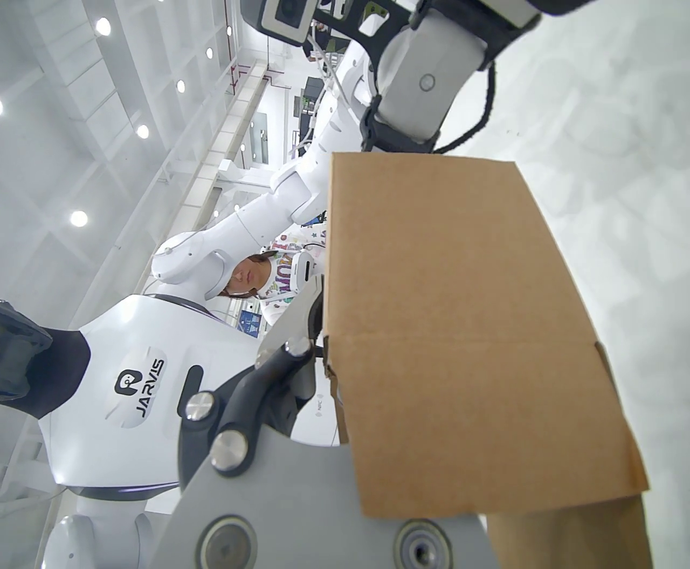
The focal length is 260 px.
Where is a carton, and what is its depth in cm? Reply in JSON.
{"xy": [453, 324], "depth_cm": 6.6}
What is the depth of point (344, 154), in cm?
10.5
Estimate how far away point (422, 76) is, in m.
0.137
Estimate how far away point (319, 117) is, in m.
0.351
